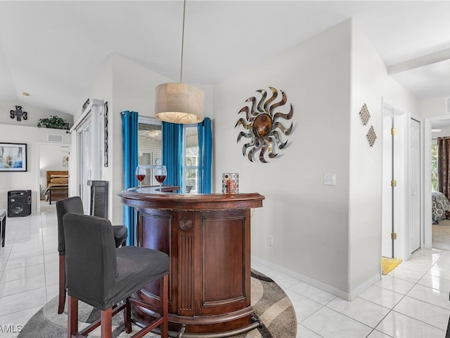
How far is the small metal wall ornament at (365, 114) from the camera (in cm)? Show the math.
Opposite edges: (364, 103), (365, 125)
Physical size: about 24.1 cm
Apparent size = sqrt((365 - 364)^2 + (125 - 103)^2) = 22 px
Focal length: about 250 px
Distance = focal length * physical size / apparent size = 250 * 24.1 / 22 = 273.9 cm
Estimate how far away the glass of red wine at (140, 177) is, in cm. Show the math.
Opposite edges: (140, 165), (140, 187)
Physical size: about 19.0 cm
Apparent size = 187 - 165 = 22 px
Distance = focal length * physical size / apparent size = 250 * 19.0 / 22 = 215.9 cm
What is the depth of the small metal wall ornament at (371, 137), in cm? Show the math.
Opposite edges: (372, 125), (370, 146)
Physical size: about 23.9 cm
Apparent size = sqrt((372 - 370)^2 + (146 - 125)^2) = 21 px
Distance = focal length * physical size / apparent size = 250 * 23.9 / 21 = 284.5 cm
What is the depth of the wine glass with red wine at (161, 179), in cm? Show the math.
Opposite edges: (160, 165), (160, 190)
Physical size: about 21.2 cm
Apparent size = 190 - 165 = 25 px
Distance = focal length * physical size / apparent size = 250 * 21.2 / 25 = 212.0 cm
